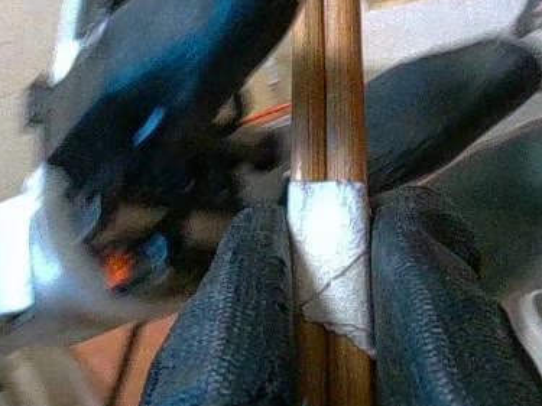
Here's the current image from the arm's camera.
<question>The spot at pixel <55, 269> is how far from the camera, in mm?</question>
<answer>193 millimetres</answer>
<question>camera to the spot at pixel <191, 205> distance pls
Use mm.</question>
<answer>142 millimetres</answer>
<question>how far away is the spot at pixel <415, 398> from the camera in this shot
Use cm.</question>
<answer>6 centimetres</answer>
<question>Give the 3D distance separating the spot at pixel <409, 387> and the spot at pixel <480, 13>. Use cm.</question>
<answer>70 centimetres</answer>
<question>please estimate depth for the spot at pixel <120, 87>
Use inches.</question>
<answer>4 inches</answer>
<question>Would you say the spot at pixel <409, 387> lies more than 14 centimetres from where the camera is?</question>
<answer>No</answer>
